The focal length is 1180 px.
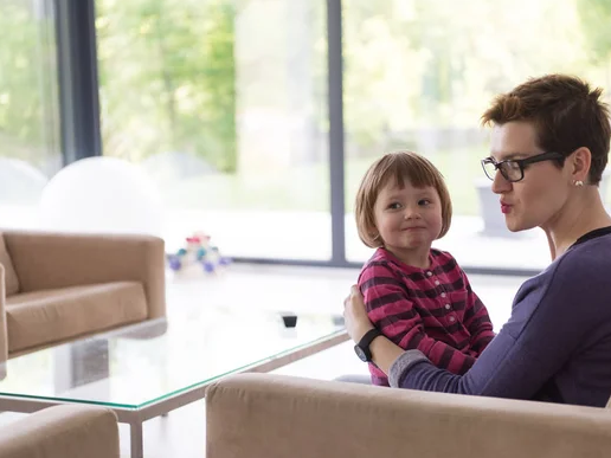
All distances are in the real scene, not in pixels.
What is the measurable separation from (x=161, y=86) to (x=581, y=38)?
106 inches

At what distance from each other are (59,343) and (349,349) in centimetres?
140

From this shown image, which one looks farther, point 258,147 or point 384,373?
point 258,147

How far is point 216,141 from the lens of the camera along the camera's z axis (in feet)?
24.2

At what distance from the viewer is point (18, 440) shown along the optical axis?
1567 mm

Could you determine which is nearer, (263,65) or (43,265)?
(43,265)

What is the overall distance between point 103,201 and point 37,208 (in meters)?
1.04

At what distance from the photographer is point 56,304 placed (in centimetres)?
419

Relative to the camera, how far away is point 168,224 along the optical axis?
7618 mm

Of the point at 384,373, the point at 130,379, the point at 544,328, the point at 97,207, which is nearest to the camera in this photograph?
the point at 544,328

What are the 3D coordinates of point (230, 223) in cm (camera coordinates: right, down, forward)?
(-48, -4, 743)

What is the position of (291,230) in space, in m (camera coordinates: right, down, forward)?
(-0.08, 0.01, 7.28)

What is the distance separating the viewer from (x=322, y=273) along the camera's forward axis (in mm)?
7066

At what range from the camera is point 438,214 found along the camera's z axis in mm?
2492

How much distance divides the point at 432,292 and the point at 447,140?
4386mm

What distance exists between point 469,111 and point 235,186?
1.60 m

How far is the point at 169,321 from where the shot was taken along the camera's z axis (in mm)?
4185

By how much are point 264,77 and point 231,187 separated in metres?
0.73

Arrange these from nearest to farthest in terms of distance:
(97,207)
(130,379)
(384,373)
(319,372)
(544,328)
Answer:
(544,328), (384,373), (130,379), (319,372), (97,207)

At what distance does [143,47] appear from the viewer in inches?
295

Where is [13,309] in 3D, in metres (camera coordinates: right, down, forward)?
(-1.00, 0.28, 4.05)

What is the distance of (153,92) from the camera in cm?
752

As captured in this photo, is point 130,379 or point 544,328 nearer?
point 544,328
